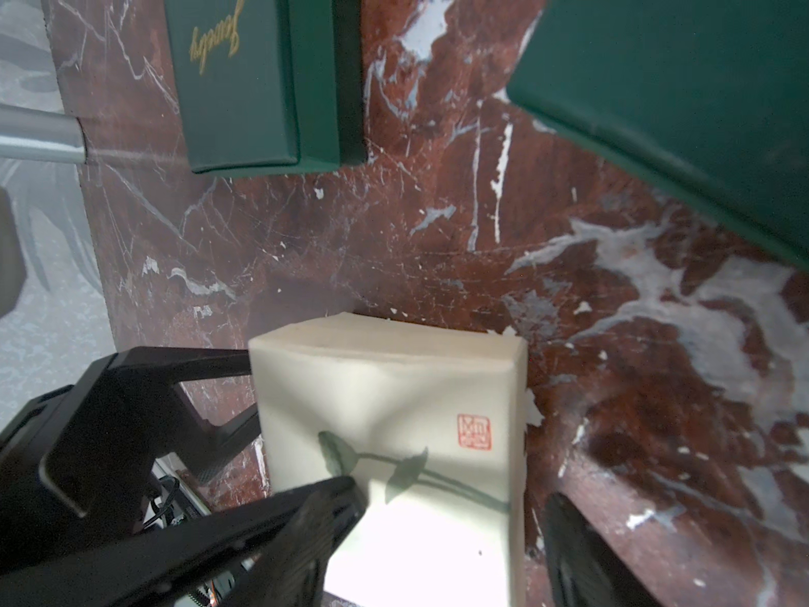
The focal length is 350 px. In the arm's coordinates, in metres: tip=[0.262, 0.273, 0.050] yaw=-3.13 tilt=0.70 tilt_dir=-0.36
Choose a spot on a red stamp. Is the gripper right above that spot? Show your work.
Red stamp: pixel (474, 424)
Where the gripper would land: (439, 504)
Gap right in the picture ≈ 0.008 m
Gap up in the picture ≈ 0.025 m
Picture right, in the arm's axes = (cos(yaw), sin(yaw)) = (cos(-3.13), sin(-3.13)) = (-1.000, -0.012)
Picture up, in the arm's axes = (-sin(yaw), cos(yaw)) = (0.012, -1.000)
Move = gap right × picture right + gap up × picture up = 0.008 × (-1.000, -0.012) + 0.025 × (0.012, -1.000) = (-0.008, -0.025) m
Target = tip + move = (0.262, 0.273) + (-0.008, -0.025) = (0.254, 0.248) m
Length of the move = √((-0.008)² + (-0.025)²) = 0.026 m
Lined up (within 0.02 m)? 0.026 ≥ 0.02, so no
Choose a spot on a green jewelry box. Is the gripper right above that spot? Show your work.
Green jewelry box: pixel (266, 58)
Where the gripper would land: (439, 504)
Gap right in the picture ≈ -0.071 m
Gap up in the picture ≈ 0.119 m
Picture right, in the arm's axes = (cos(yaw), sin(yaw)) = (cos(-3.13), sin(-3.13)) = (-1.000, -0.012)
Picture up, in the arm's axes = (-sin(yaw), cos(yaw)) = (0.012, -1.000)
Move = gap right × picture right + gap up × picture up = -0.071 × (-1.000, -0.012) + 0.119 × (0.012, -1.000) = (0.072, -0.118) m
Target = tip + move = (0.262, 0.273) + (0.072, -0.118) = (0.334, 0.155) m
Length of the move = √(0.072² + (-0.118)²) = 0.138 m
Lined up (within 0.02 m)? 0.138 ≥ 0.02, so no
